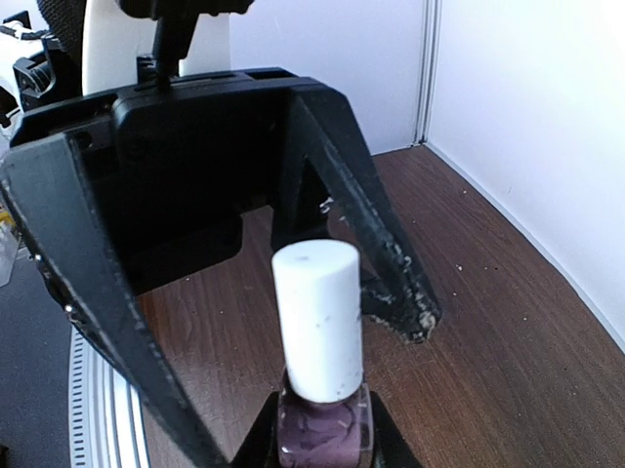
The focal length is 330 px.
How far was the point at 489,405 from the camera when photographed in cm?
34.7

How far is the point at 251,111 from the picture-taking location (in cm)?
9.4

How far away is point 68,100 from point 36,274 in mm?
711

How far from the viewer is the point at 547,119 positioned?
18.16 inches

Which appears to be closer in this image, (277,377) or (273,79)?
(273,79)

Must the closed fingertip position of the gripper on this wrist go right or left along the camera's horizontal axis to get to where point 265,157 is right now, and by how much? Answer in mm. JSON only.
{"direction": "left", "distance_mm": 19}

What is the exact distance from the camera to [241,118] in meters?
0.094

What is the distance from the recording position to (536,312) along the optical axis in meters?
0.437

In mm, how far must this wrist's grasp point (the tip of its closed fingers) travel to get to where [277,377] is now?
340

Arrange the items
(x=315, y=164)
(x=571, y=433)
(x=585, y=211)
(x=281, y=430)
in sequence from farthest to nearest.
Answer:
(x=585, y=211) > (x=571, y=433) > (x=315, y=164) > (x=281, y=430)

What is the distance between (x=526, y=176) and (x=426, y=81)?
347mm

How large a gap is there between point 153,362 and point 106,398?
47.4 cm

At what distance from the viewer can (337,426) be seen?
0.060m

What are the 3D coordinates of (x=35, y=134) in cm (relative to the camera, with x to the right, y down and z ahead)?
(-8.0, -2.8, 6.8)

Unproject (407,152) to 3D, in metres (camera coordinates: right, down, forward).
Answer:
(0.219, -0.192, 0.769)

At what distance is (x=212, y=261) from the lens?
0.407ft

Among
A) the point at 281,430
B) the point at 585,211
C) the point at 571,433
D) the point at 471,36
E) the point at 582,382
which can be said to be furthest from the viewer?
the point at 471,36

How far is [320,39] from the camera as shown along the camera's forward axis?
59.0 cm

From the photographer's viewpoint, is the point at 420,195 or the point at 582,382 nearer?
the point at 582,382

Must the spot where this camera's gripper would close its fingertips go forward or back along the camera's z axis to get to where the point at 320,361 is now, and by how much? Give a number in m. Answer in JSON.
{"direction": "back", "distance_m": 0.033}

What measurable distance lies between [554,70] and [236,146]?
578 millimetres

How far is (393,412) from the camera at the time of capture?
0.358m

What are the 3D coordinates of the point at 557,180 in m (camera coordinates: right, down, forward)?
(0.427, -0.091, 0.479)

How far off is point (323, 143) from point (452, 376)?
0.406m

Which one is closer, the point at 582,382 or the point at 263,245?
the point at 582,382

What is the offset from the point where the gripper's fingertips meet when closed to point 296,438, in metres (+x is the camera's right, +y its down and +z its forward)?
(-0.006, -0.012, -0.032)

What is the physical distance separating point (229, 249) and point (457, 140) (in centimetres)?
72.8
